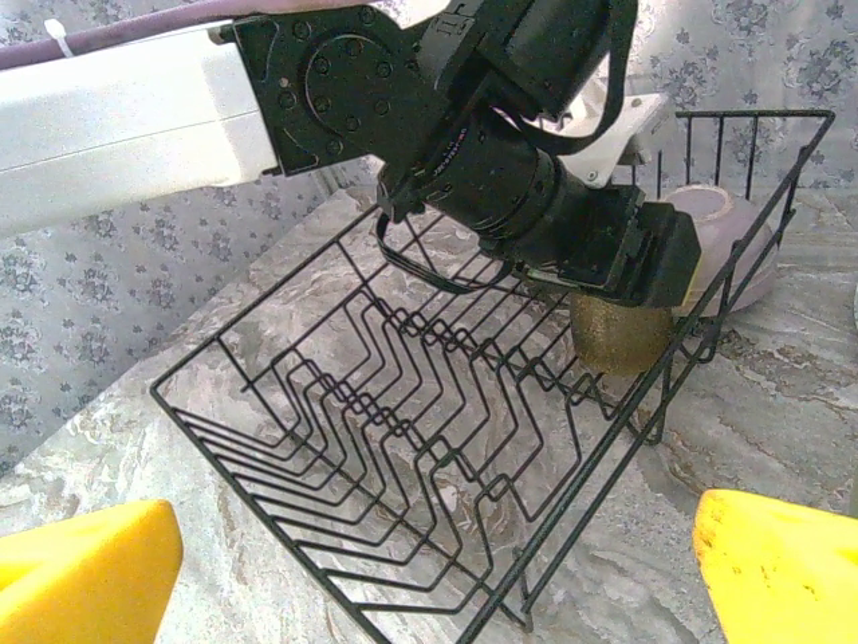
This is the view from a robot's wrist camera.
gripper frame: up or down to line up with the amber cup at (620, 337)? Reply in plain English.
To aim directly at the amber cup at (620, 337), the end effector must shift, in its own frame, down.
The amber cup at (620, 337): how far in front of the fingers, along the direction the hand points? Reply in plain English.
The remaining forward travel before the fingers are even with the amber cup at (620, 337) is 24 cm.
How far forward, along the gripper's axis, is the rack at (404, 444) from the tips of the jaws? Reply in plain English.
The remaining forward travel before the fingers are even with the rack at (404, 444) is 28 cm.
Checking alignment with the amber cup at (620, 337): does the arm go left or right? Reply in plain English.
Relative to my fingers, the amber cup at (620, 337) is on my right.
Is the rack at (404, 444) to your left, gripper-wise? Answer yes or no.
Yes
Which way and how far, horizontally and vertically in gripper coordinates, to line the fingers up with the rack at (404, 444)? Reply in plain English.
The sideways and vertical offset from the gripper's axis to the rack at (404, 444) is 2 cm to the left and 20 cm down.
